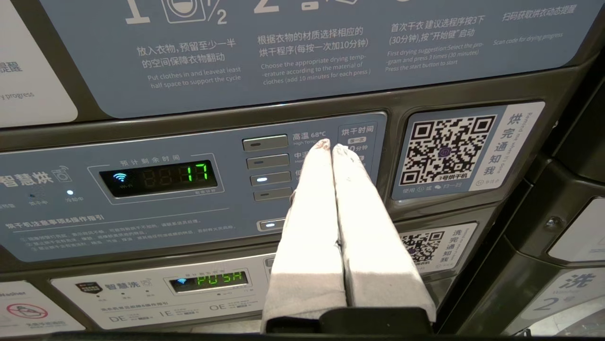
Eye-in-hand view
I want the one farther from the camera, the control panel located at (189, 184) or the point at (129, 25).
A) the point at (129, 25)
B) the control panel located at (189, 184)
Answer: B
What is the distance between the camera and the point at (142, 124)?
A) 12.1 cm
B) 21.0 cm
Answer: B
What's the z-distance of the point at (278, 103) from the camera?
A) 21.4 cm
B) 12.9 cm
Answer: A
Could you estimate how far the point at (120, 90) is from the camera?
A) 8.8 cm
B) 19.3 cm
Answer: B
